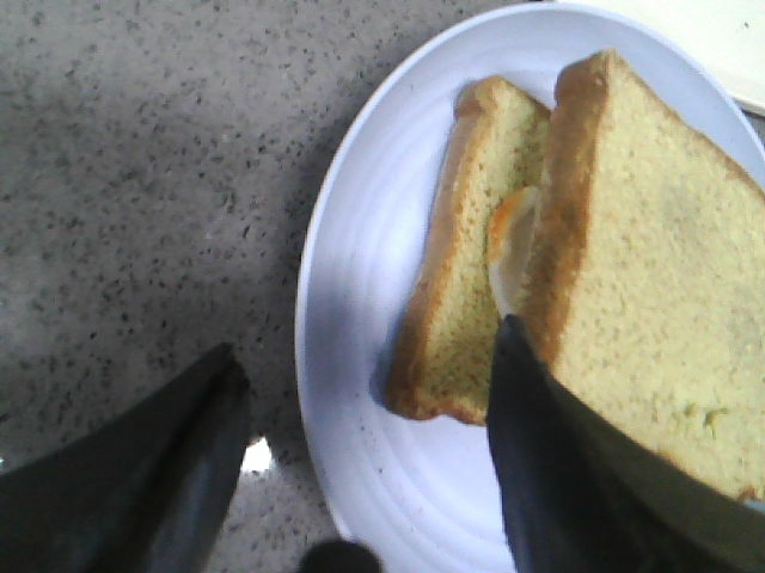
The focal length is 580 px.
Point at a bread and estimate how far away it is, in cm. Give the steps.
Location: (445, 340)
Edges: (432, 417), (507, 82)
Span in the image = sqrt((507 - 432)^2 + (417 - 82)^2) = 343 px
Actual span ≈ 11.6 cm
Depth = focal length * actual span / span in the image = 580 * 11.6 / 343 = 19.6 cm
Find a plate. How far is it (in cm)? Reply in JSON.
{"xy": [410, 488], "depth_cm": 19.6}
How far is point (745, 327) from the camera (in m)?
0.20
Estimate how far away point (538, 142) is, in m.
0.21
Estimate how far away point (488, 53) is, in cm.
19.9
